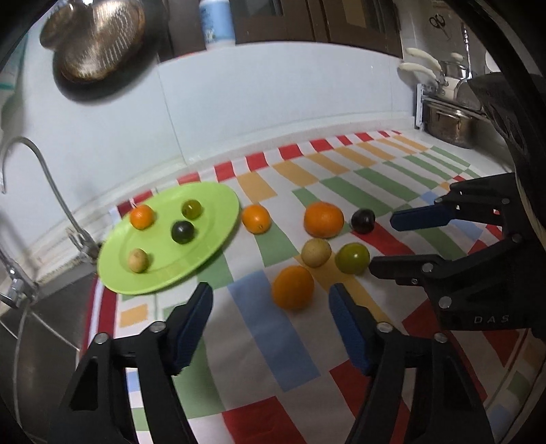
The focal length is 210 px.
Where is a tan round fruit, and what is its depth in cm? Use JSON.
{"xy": [317, 250], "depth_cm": 17.9}
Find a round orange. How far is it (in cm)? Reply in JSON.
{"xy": [255, 218], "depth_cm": 22.4}
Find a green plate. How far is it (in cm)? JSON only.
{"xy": [173, 261], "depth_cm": 21.8}
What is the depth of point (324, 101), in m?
0.397
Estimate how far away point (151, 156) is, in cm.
32.4
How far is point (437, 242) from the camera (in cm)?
17.8
